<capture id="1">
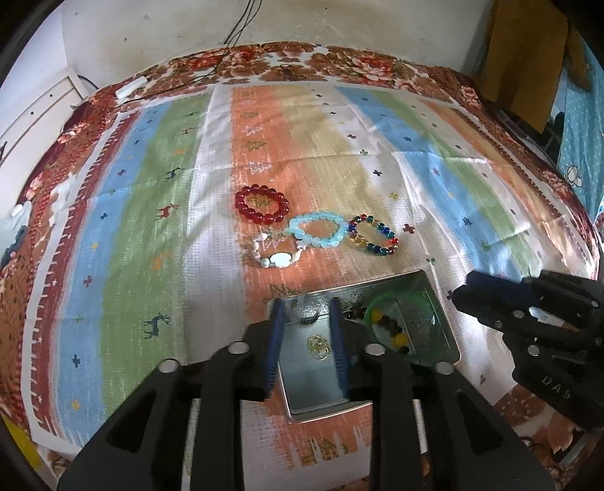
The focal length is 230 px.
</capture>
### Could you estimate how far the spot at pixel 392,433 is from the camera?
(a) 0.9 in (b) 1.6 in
(b) 1.6 in

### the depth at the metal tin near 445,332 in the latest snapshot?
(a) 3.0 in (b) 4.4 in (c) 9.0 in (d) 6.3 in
(d) 6.3 in

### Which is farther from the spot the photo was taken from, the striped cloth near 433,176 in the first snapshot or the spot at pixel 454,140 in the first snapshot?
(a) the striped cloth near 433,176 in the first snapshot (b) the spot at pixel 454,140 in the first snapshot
(b) the spot at pixel 454,140 in the first snapshot

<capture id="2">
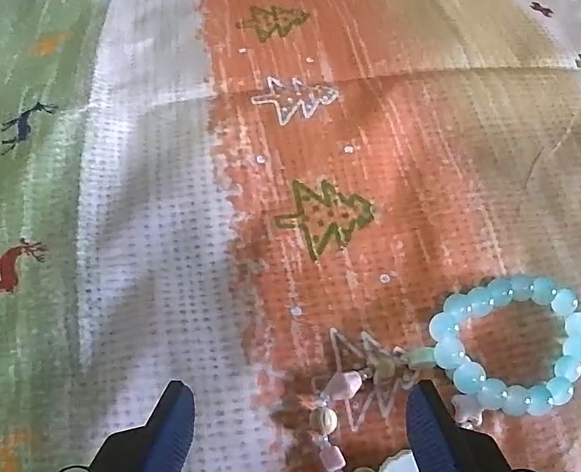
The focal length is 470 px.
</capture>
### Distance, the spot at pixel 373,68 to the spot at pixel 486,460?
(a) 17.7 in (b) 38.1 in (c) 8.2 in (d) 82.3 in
(c) 8.2 in

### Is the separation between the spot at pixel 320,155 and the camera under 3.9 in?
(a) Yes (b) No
(b) No

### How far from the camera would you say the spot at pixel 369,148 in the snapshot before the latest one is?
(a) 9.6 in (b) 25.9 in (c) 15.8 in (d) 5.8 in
(c) 15.8 in

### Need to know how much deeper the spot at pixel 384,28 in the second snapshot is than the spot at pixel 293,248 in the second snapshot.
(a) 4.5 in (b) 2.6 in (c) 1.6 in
(b) 2.6 in

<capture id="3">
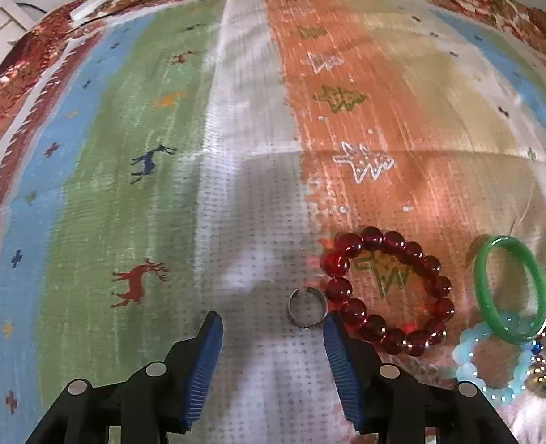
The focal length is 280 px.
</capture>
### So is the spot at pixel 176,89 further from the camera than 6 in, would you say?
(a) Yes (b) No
(a) Yes

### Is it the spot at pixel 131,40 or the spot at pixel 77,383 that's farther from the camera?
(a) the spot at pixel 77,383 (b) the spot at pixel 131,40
(b) the spot at pixel 131,40

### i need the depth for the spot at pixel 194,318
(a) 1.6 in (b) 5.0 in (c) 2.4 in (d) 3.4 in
(b) 5.0 in

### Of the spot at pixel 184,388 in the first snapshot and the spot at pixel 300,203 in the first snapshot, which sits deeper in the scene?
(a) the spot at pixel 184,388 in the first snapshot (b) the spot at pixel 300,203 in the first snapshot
(b) the spot at pixel 300,203 in the first snapshot

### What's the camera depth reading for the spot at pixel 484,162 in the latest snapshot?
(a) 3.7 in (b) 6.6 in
(b) 6.6 in

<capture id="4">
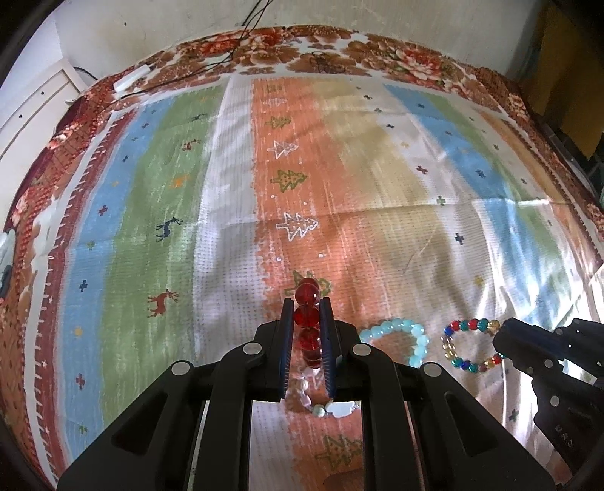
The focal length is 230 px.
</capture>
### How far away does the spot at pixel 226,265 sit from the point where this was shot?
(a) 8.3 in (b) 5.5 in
(a) 8.3 in

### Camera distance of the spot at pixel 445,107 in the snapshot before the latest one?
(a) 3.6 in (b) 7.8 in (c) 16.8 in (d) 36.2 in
(b) 7.8 in

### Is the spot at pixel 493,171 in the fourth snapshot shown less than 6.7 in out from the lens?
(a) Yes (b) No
(b) No

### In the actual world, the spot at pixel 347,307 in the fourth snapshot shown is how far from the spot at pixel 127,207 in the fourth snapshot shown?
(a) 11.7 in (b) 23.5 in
(a) 11.7 in

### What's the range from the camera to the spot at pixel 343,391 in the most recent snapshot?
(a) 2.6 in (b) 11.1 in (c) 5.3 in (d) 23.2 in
(a) 2.6 in

